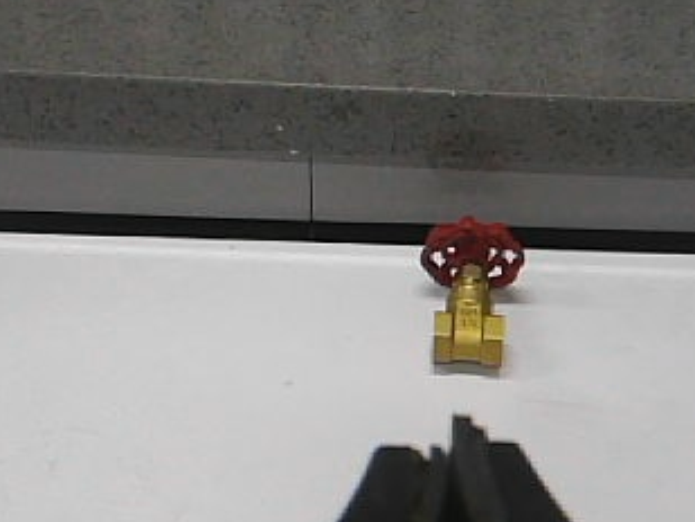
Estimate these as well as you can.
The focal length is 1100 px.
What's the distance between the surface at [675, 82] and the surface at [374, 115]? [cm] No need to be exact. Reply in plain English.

The surface at [675, 82] and the surface at [374, 115] sit about 16 centimeters from each other.

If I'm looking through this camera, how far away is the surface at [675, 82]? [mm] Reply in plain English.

The z-distance from the camera to the surface at [675, 82] is 558 millimeters.

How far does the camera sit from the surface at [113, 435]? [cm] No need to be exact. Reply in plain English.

The depth of the surface at [113, 435] is 49 centimeters.

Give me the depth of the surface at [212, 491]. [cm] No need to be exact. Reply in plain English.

Along the camera's viewing axis, the surface at [212, 491] is 47 centimeters out.

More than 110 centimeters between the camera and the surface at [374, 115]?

no

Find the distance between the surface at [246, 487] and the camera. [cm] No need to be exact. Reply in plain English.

From the lens, the surface at [246, 487] is about 47 centimeters away.

